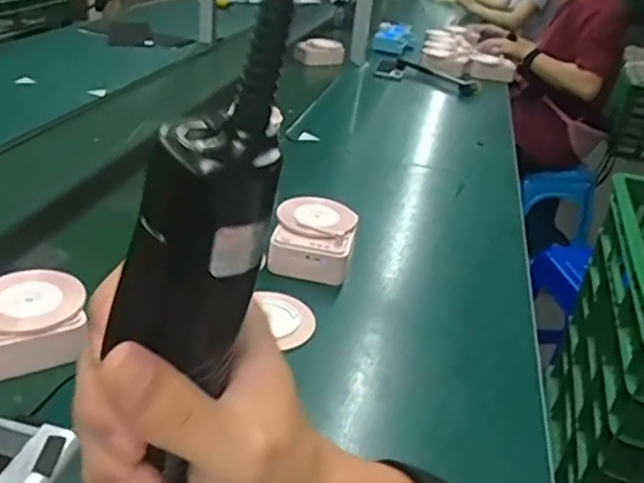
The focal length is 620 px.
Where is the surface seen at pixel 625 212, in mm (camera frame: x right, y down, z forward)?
(416, -40, 853)

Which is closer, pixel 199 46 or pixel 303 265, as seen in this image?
pixel 303 265

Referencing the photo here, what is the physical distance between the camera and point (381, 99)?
1578mm

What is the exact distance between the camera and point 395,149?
1654 mm

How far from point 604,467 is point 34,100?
112.1 cm

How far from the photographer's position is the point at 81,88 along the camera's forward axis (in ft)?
3.938

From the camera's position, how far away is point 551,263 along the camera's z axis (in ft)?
4.576

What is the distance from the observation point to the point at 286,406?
0.239 metres

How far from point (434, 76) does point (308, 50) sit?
1.099ft

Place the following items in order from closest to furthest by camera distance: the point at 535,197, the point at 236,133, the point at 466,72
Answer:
the point at 236,133
the point at 466,72
the point at 535,197

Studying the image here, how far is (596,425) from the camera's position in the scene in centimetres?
78.4

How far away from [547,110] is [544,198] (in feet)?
0.854

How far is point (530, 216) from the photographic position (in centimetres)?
194.9

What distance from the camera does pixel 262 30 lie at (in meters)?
0.169

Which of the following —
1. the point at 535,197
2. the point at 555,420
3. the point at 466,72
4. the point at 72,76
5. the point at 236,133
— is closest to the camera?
the point at 236,133

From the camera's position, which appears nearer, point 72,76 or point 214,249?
point 214,249

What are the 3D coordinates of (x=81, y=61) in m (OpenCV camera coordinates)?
(-0.522, -0.390, 1.333)

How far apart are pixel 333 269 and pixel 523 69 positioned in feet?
3.943

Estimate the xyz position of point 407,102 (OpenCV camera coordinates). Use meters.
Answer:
(0.217, -0.352, 1.568)

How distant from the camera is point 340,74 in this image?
61.45 inches

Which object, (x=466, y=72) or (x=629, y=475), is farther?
(x=466, y=72)

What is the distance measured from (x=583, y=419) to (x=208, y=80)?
1.206 metres

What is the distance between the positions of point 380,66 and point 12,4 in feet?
3.272
